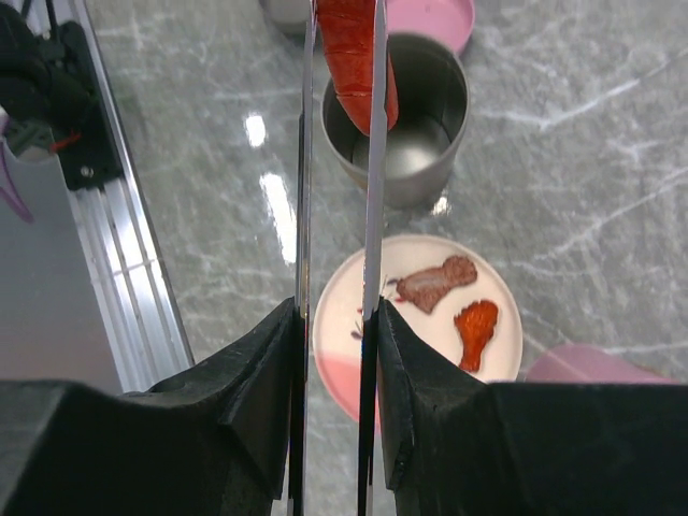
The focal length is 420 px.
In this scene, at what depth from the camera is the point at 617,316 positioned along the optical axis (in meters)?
0.411

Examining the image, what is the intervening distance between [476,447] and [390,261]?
0.408m

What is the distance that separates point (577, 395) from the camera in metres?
0.034

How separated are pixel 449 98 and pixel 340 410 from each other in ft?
1.067

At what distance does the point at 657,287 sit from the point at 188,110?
1.741 ft

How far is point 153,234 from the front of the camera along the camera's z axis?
0.489 metres

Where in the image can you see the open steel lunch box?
[398, 119]

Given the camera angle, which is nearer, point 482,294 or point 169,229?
point 482,294

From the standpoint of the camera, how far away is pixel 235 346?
3.91 inches

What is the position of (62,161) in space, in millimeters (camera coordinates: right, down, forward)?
(-343, -112, 497)

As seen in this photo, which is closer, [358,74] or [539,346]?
[358,74]

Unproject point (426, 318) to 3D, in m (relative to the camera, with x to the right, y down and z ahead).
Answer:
(0.075, 0.064, 0.431)

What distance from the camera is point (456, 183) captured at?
438mm

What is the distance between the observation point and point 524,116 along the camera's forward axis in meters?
0.429

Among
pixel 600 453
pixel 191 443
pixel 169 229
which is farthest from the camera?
pixel 169 229

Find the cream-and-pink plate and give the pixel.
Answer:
(355,376)

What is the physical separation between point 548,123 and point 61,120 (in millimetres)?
523

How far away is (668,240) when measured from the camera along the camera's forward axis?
1.331 feet

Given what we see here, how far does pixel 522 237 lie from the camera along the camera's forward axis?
426 millimetres
